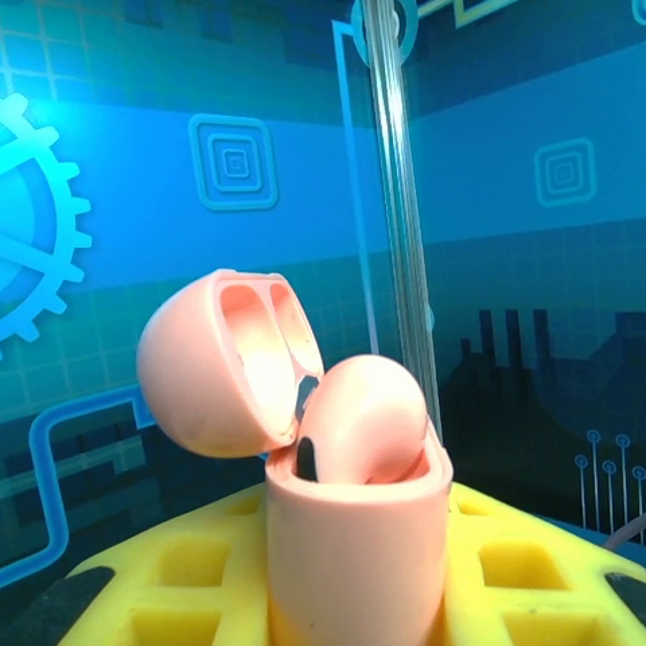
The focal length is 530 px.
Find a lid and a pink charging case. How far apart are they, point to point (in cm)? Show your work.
Lid: at (209, 372), depth ≈ 5.7 cm
Pink charging case: at (357, 565), depth ≈ 4.9 cm
Gap in the image plane ≈ 2.4 cm
Depth gap = 5.7 - 4.9 = 0.8 cm
Straight-line distance = √(gap in the image plane² + depth gap²) = √(2.4² + 0.8²) = 2.5 cm
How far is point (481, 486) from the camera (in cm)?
83.6
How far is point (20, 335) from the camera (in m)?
0.50
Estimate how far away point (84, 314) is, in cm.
53.5
